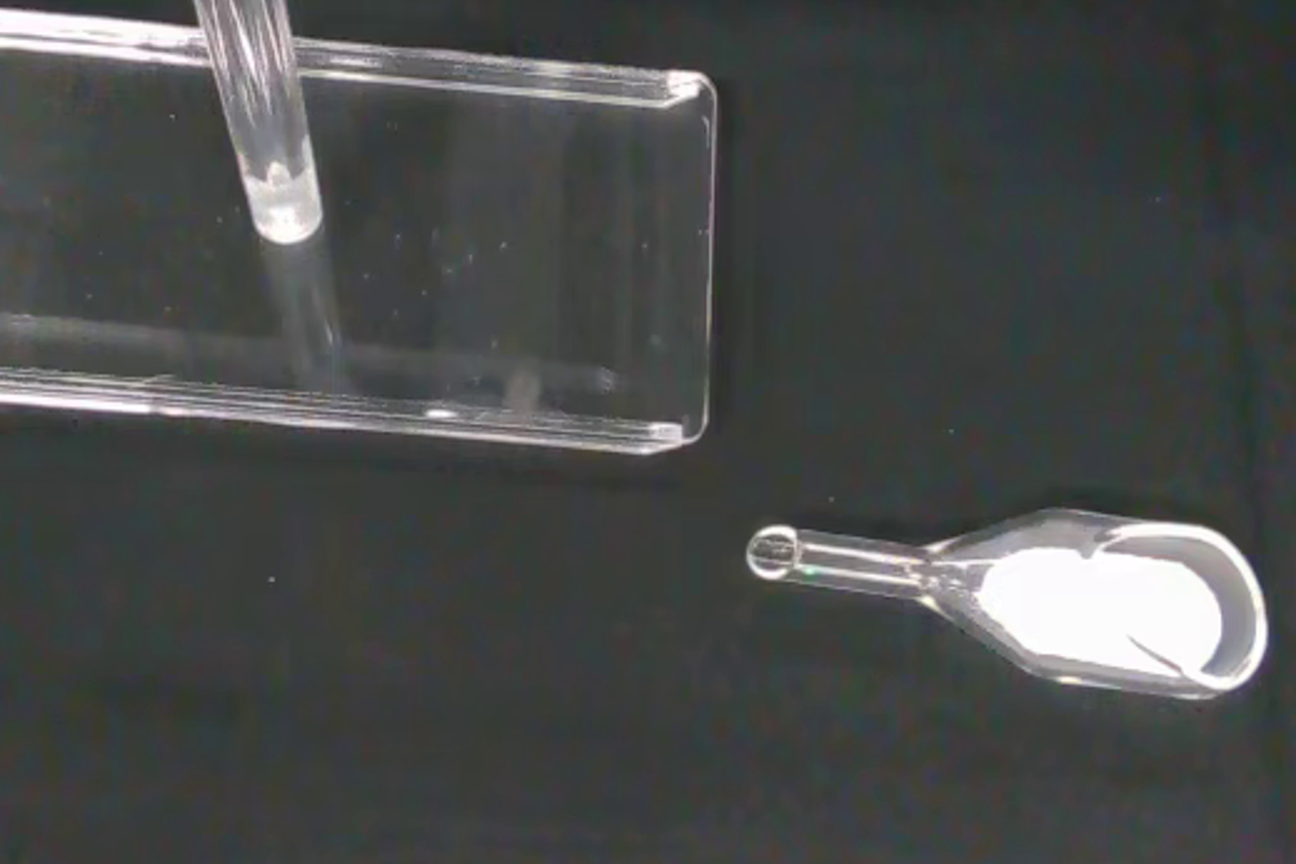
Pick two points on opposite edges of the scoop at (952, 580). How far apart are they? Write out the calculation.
Physical span ~ 10.9 cm
Endpoints: (747, 554), (1267, 622)
Apparent span = sqrt((1267 - 747)**2 + (622 - 554)**2) = 524 px
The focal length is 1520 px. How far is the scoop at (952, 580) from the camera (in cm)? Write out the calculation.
Depth = focal length * physical span / apparent span = 1520 * 10.9 / 524 = 31.6 cm
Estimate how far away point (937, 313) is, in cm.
35.8
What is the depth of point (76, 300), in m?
0.347
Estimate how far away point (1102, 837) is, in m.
0.313
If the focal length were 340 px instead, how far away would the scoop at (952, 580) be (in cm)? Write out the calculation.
Depth = focal length * physical span / apparent span = 340 * 10.9 / 524 = 7.1 cm
